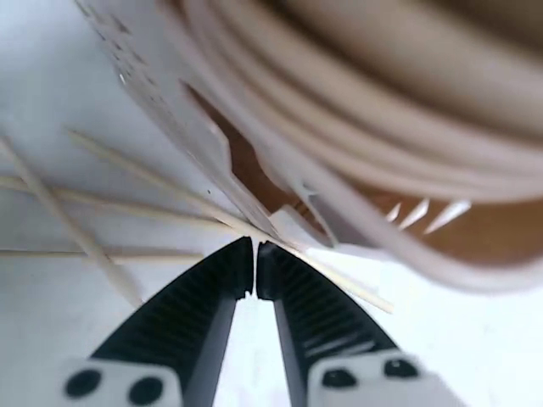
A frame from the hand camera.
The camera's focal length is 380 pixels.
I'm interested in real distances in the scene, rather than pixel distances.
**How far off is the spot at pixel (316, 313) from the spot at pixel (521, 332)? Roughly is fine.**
Best guess: 17 cm.

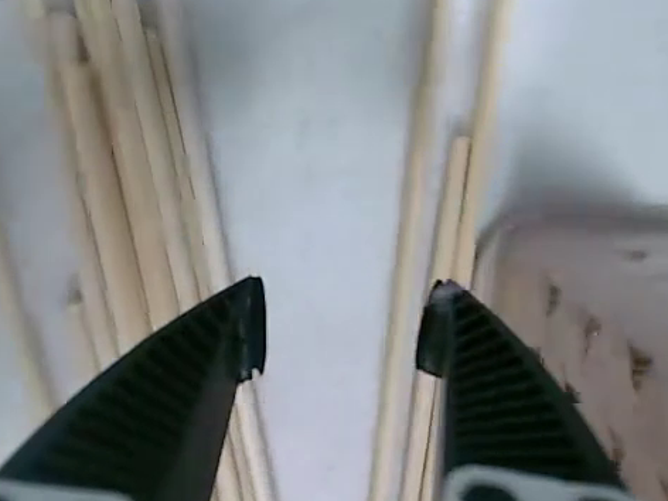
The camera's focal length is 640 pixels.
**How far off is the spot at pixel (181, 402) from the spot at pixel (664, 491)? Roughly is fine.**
Best guess: 8 cm.

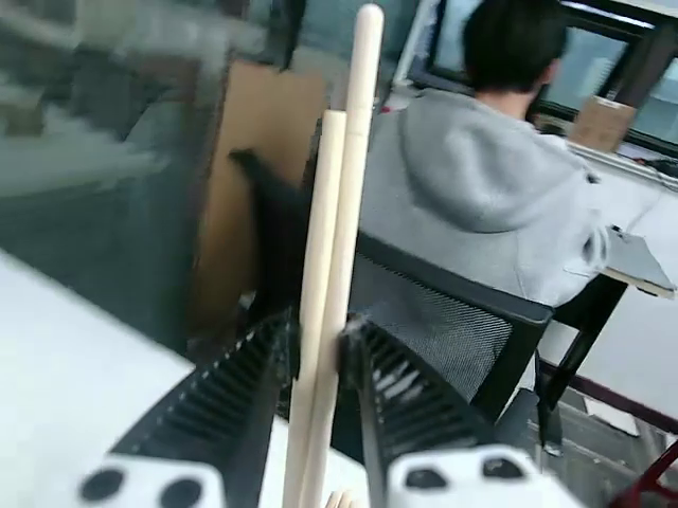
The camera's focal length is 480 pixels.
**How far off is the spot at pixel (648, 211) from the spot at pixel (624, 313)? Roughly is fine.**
Best guess: 39 cm.

